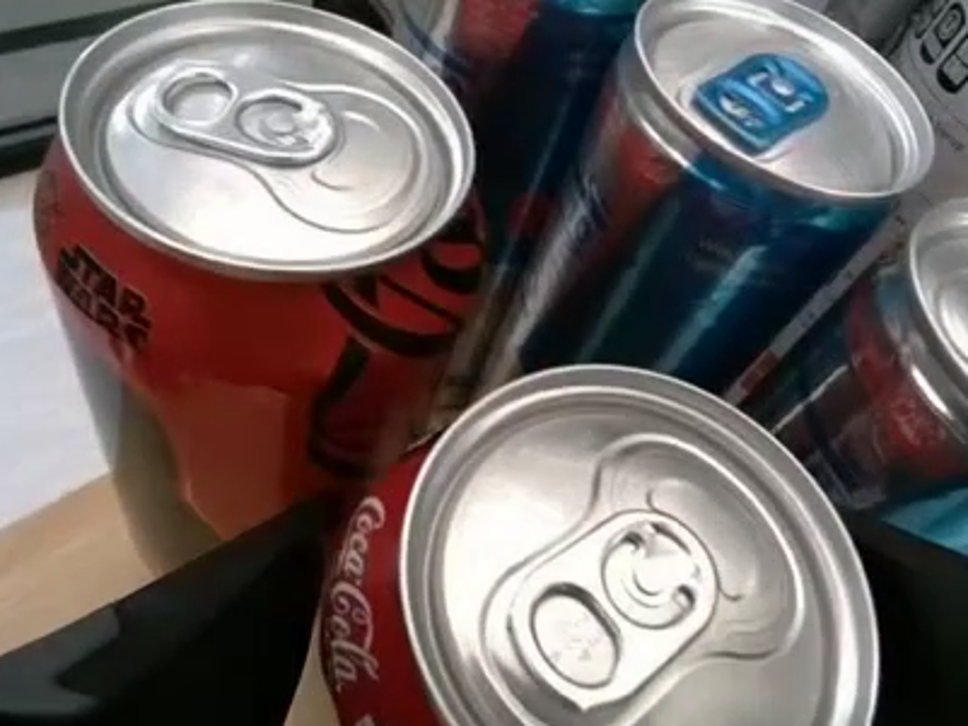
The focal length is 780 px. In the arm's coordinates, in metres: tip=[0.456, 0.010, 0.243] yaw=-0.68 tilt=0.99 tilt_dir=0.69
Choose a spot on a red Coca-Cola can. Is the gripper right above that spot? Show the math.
Red Coca-Cola can: at (607, 613)
Going straight down, the gripper lands at: (564, 539)
Error right in the picture ≈ -0.006 m (as if seen from straight overhead; perspective puts the point's pixel right of the landing spot)
Error up in the picture ≈ -0.021 m
Picture right, in the arm's axes = (cos(yaw), sin(yaw)) = (cos(-0.68), sin(-0.68)) = (0.778, -0.629)
Picture up, in the arm's axes = (-sin(yaw), cos(yaw)) = (0.629, 0.778)
Move = error right · picture right + error up · picture up = -0.006 · (0.778, -0.629) + (-0.021) · (0.629, 0.778) = (-0.018, -0.013) m
Target = tip + move = (0.456, 0.010) + (-0.018, -0.013) = (0.438, -0.003) m
Distance to move = √((-0.018)² + (-0.013)²) = 0.022 m
Lined up (within 0.02 m)? 0.022 ≥ 0.02, so no
